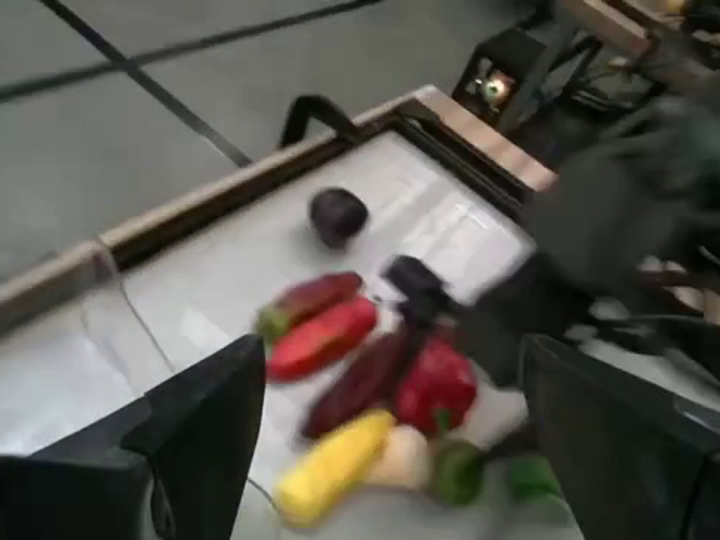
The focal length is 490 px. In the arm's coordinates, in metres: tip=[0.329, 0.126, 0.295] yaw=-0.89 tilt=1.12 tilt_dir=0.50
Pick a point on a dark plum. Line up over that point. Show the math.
Dark plum: pixel (339, 215)
Spot straight below the gripper: below the picture
Offset right in the picture ≈ 0.062 m
Offset up in the picture ≈ 0.326 m
Picture right, in the arm's axes = (cos(yaw), sin(yaw)) = (cos(-0.89), sin(-0.89)) = (0.629, -0.777)
Picture up, in the arm's axes = (-sin(yaw), cos(yaw)) = (0.777, 0.629)
Move = offset right · picture right + offset up · picture up = 0.062 · (0.629, -0.777) + 0.326 · (0.777, 0.629) = (0.292, 0.157) m
Target = tip + move = (0.329, 0.126) + (0.292, 0.157) = (0.621, 0.283) m
Length of the move = √(0.292² + 0.157²) = 0.332 m
Lined up before moving (within 0.02 m)? 0.332 ≥ 0.02, so no
